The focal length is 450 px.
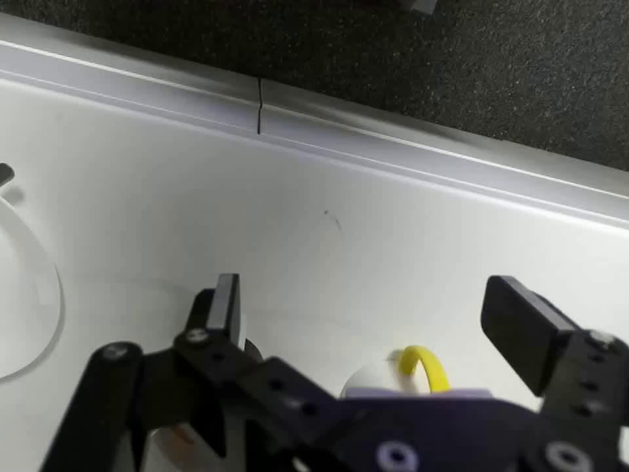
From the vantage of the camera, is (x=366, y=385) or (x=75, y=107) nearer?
(x=75, y=107)

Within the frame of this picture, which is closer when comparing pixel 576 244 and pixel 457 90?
pixel 576 244

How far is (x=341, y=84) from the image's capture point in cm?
117.3

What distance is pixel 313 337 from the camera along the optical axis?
1.252ft

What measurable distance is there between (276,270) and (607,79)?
1275mm

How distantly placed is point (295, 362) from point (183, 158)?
198 millimetres

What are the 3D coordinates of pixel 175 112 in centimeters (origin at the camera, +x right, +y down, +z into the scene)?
(-9.8, -8.7, 30.8)

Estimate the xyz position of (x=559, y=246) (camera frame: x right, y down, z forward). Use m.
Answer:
(0.191, 0.008, 0.374)

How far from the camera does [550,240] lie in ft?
1.216

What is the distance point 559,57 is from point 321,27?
617 mm

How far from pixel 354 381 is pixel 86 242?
0.817 feet

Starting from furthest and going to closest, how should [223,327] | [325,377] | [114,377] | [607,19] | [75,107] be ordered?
[607,19], [325,377], [75,107], [223,327], [114,377]

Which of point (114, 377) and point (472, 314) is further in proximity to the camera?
point (472, 314)

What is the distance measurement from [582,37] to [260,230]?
3.998ft

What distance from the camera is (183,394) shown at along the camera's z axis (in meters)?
0.109

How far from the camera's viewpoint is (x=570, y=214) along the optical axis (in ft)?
1.216

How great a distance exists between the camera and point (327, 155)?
0.331m

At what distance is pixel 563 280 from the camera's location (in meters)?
0.386

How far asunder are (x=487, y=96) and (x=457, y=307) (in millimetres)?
1004

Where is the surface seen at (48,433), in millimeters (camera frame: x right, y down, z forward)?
(-245, 182, 392)

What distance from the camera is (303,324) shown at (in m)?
0.375

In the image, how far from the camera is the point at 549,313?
0.136 meters

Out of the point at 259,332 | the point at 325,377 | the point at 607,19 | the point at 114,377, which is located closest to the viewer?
the point at 114,377
